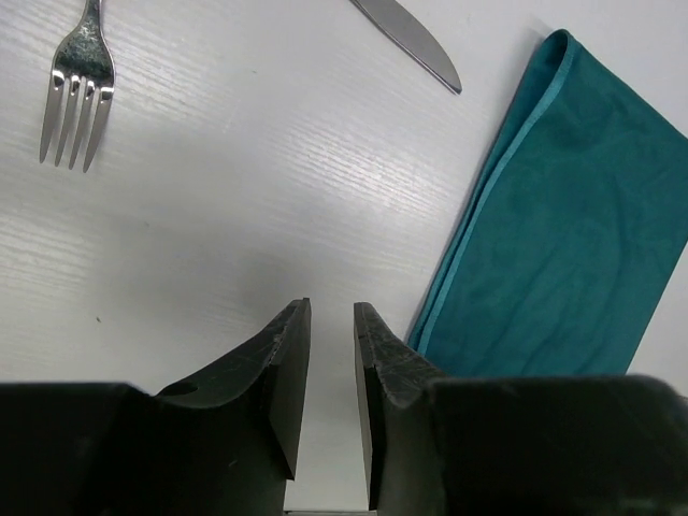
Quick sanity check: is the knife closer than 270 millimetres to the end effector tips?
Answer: Yes
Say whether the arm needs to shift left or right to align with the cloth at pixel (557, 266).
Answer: Right
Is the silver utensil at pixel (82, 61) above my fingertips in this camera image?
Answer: Yes
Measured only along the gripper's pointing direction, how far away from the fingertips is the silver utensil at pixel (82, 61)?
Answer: 99 millimetres
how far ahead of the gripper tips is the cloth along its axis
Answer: 125 millimetres
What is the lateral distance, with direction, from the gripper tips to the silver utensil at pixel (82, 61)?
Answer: Left by 108 millimetres
